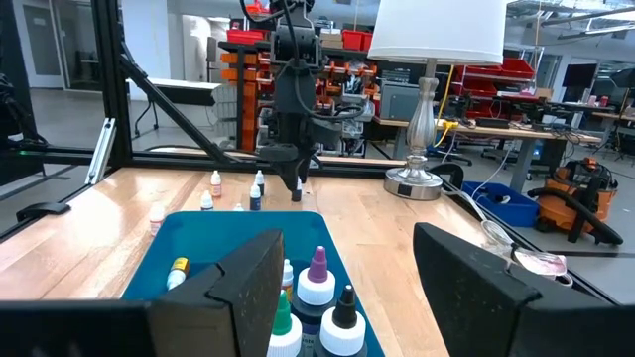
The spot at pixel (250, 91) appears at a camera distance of 2.80 metres.
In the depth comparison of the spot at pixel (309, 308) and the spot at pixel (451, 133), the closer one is the spot at pixel (309, 308).
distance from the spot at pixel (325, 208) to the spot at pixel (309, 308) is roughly 0.38 metres
